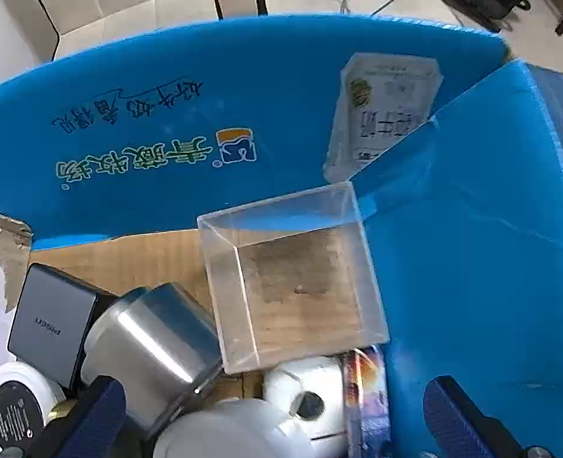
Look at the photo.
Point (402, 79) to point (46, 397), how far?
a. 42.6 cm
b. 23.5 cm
b.
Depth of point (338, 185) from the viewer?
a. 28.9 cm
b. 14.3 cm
b.
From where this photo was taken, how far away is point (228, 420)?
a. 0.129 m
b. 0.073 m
a.
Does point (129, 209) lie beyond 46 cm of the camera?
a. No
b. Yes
a.
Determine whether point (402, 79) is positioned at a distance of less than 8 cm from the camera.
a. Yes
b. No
b.
